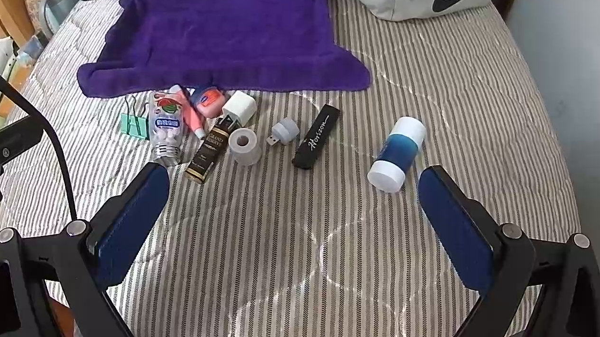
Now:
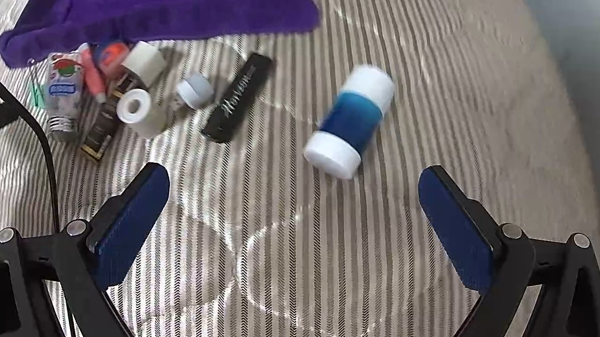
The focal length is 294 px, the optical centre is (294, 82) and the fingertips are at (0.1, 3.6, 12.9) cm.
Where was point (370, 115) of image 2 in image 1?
[411, 149]
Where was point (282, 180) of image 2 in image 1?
[351, 194]
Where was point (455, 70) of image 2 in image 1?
[466, 118]
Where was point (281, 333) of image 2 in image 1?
[350, 303]
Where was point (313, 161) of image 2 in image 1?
[374, 180]
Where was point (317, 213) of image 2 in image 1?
[376, 216]
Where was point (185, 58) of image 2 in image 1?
[271, 105]
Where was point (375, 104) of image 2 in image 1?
[414, 142]
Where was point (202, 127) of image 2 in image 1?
[291, 158]
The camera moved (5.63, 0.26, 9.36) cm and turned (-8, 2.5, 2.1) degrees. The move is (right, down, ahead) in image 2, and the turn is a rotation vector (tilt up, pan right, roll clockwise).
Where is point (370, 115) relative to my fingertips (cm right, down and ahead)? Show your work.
In image 1: (411, 149)
Lens distortion: too large to triangulate
Estimated depth: about 18.8 cm
Right of the camera: about 5.0 cm
Down from the camera: about 2.2 cm
From the fingertips = (right, down, depth) - fingertips = (5.0, 2.2, 18.8) - (0.1, 3.6, 12.9) = (4.9, -1.4, 5.9) cm
Between the fingers? no
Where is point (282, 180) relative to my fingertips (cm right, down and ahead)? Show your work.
In image 1: (351, 194)
Lens distortion: too large to triangulate
Estimated depth: about 19.6 cm
Right of the camera: about -0.8 cm
Down from the camera: about 6.8 cm
From the fingertips = (right, down, depth) - fingertips = (-0.8, 6.8, 19.6) - (0.1, 3.6, 12.9) = (-0.9, 3.2, 6.7) cm
Between the fingers? no
